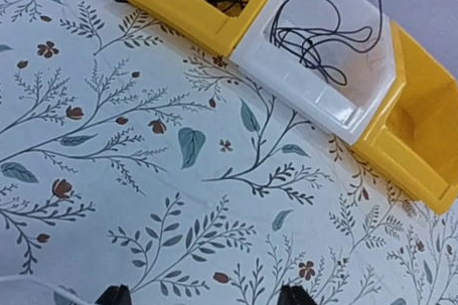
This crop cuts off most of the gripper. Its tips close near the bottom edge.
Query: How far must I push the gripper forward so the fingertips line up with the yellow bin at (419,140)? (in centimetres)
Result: About 24.7 centimetres.
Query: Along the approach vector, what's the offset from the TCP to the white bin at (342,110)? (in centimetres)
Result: 17.2 centimetres ahead.
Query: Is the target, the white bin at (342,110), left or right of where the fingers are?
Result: Right, I think.
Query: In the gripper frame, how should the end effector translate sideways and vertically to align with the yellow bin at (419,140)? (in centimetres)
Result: Go 25.0 centimetres right and 7.6 centimetres down.
